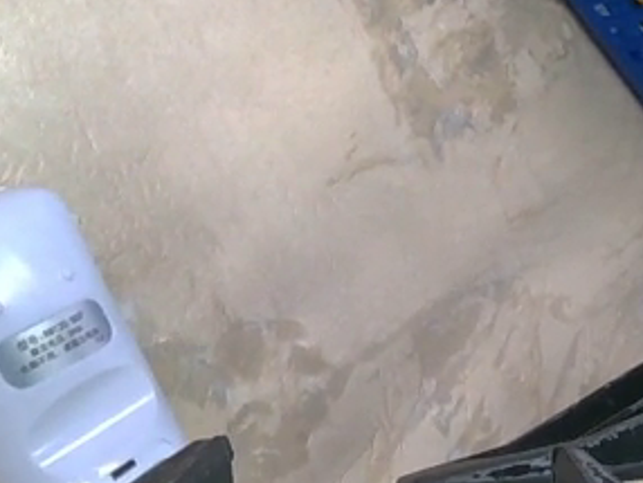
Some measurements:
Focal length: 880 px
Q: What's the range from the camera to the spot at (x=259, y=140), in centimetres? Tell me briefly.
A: In this image, the depth of the spot at (x=259, y=140) is roughly 28.2 centimetres.
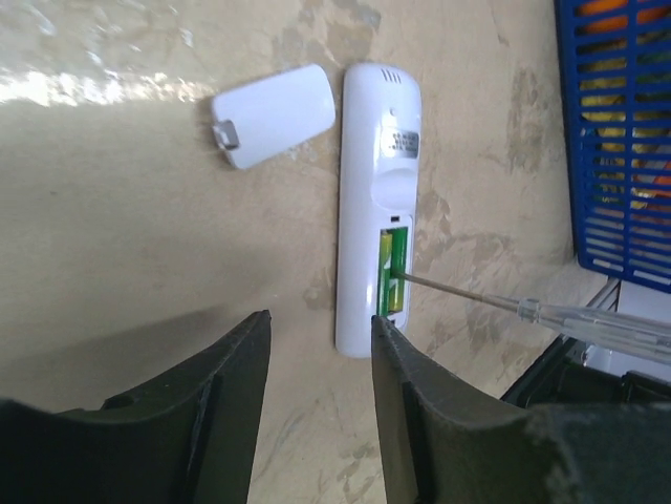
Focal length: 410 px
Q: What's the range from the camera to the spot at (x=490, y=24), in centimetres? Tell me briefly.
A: In this image, the depth of the spot at (x=490, y=24) is roughly 26.5 centimetres.
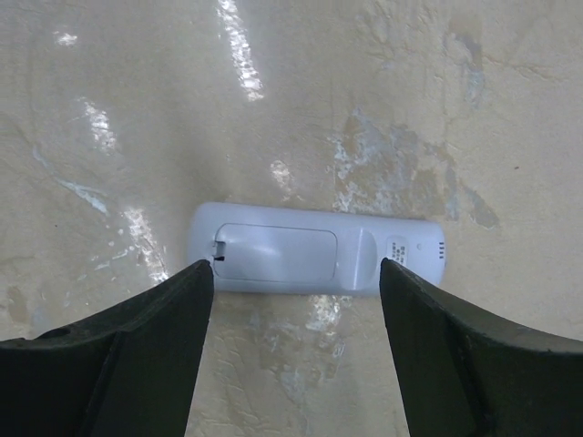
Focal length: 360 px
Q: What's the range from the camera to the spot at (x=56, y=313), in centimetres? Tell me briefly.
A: In this image, the depth of the spot at (x=56, y=313) is roughly 18.3 centimetres.
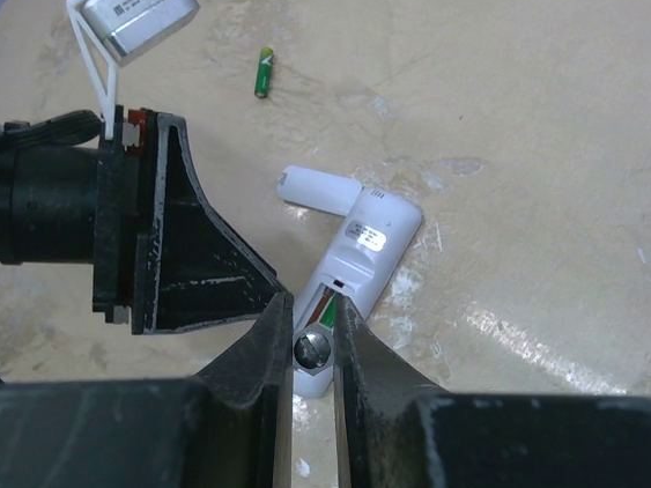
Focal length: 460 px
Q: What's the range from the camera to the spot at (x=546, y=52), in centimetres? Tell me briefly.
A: In this image, the depth of the spot at (x=546, y=52) is roughly 31.3 centimetres.
